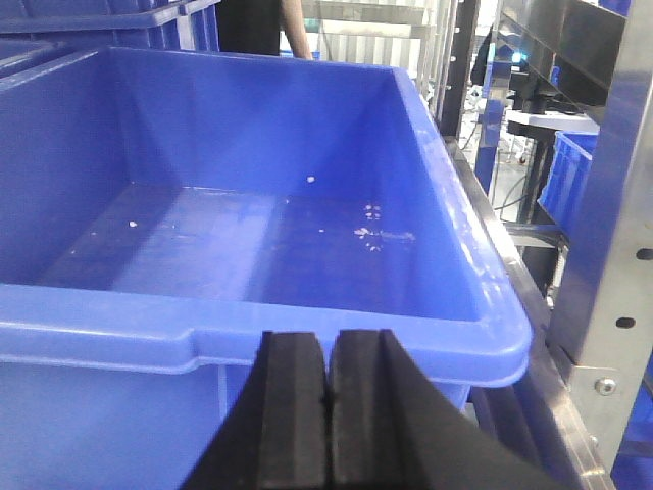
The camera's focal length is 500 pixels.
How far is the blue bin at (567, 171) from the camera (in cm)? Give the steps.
Actual span ≈ 18.2 cm
Opposite edges: (555, 220), (577, 133)
Apparent span = √((577 - 555)² + (220 - 133)²) = 90 px
Distance = focal length · actual span / apparent span = 500 · 18.2 / 90 = 101.1 cm
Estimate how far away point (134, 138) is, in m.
0.619
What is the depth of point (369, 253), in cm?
53.1
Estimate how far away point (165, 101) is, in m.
0.601
